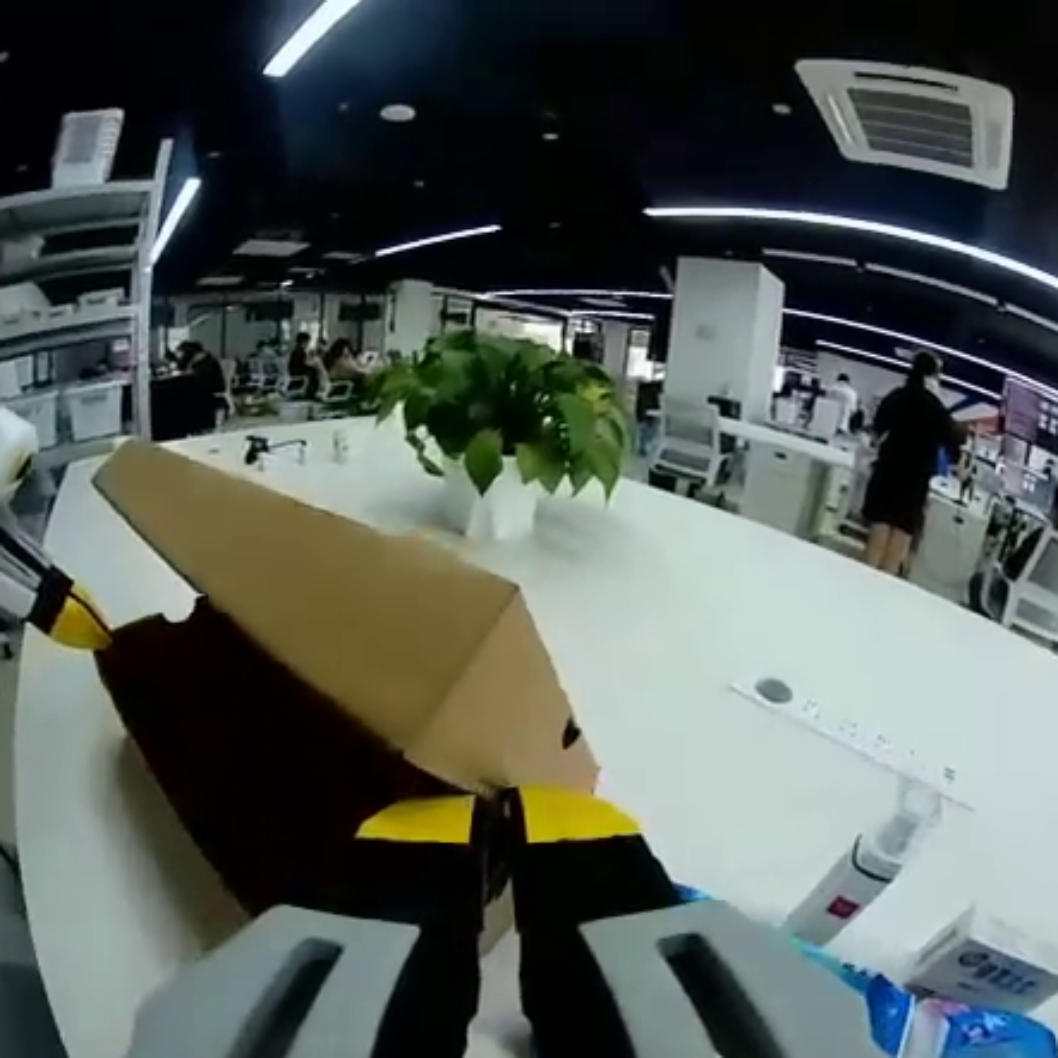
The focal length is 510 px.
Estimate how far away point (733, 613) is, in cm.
56.7
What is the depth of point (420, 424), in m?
0.643
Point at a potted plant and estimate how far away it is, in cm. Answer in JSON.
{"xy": [501, 420], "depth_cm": 61.3}
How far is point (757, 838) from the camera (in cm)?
26.8
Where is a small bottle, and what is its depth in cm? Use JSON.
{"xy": [882, 865], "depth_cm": 15.0}
